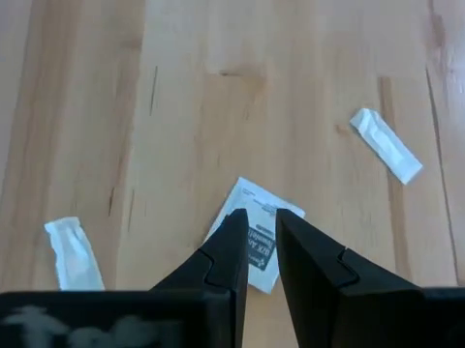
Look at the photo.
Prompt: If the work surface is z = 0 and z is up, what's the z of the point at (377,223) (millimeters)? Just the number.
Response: 0

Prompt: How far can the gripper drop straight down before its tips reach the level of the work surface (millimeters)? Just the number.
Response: 91

